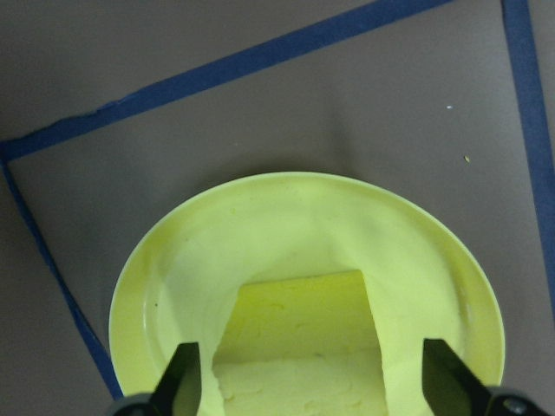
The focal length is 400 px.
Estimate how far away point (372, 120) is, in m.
0.179
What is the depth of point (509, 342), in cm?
20.5
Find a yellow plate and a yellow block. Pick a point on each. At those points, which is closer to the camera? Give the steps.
Yellow plate: pixel (165, 259), depth ~ 20.0 cm
Yellow block: pixel (303, 321), depth ~ 16.7 cm
Comparison: 16.7 < 20.0
Answer: yellow block
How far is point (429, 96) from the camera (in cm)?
17.4
